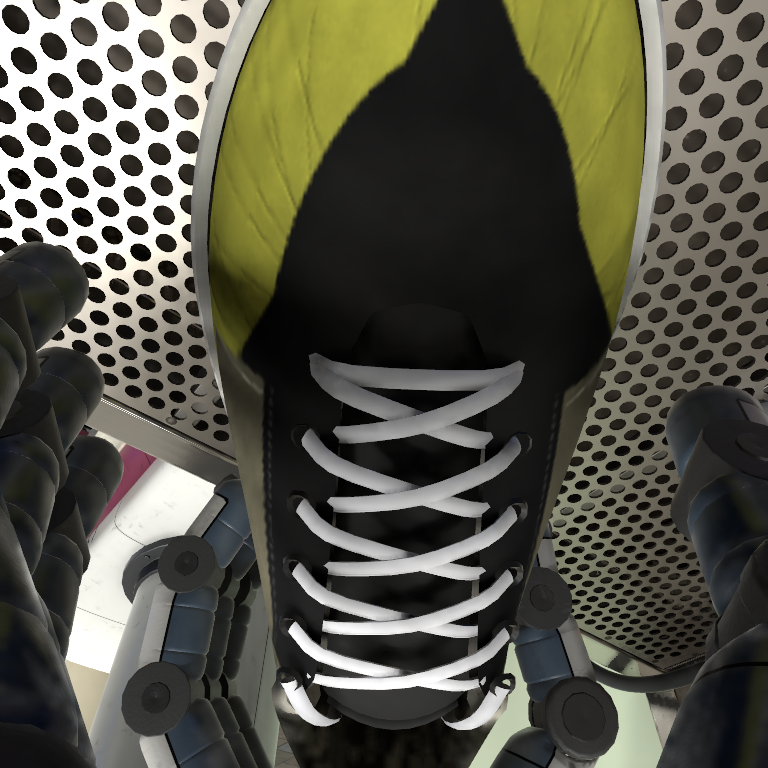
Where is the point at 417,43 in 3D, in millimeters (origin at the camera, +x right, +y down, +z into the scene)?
(5, -52, 94)

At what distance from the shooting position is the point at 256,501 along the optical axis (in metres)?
0.14

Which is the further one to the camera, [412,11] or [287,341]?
[287,341]

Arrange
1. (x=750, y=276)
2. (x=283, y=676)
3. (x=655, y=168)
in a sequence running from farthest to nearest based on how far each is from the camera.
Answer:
1. (x=750, y=276)
2. (x=283, y=676)
3. (x=655, y=168)

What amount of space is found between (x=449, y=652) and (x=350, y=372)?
0.261ft

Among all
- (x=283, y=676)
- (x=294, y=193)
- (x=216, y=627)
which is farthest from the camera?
(x=216, y=627)

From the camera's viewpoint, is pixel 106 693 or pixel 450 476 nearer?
pixel 450 476

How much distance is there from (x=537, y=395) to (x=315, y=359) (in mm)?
45

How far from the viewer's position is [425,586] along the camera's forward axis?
0.464 ft

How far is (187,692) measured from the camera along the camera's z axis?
159 mm

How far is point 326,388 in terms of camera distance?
0.388ft

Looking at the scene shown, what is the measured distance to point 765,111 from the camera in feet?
1.15

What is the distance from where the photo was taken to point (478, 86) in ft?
0.31

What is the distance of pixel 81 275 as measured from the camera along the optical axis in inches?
4.65

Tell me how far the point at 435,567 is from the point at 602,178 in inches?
3.31

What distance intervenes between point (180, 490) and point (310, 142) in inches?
19.65

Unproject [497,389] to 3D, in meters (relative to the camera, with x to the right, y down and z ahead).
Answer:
(0.022, 0.001, 0.117)

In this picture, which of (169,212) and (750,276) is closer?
(750,276)

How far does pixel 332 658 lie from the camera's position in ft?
0.46

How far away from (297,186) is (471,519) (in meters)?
0.08

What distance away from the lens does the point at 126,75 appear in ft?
0.70

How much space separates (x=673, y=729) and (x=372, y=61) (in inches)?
3.98

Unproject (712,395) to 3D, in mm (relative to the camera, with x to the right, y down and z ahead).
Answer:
(69, 2, 129)
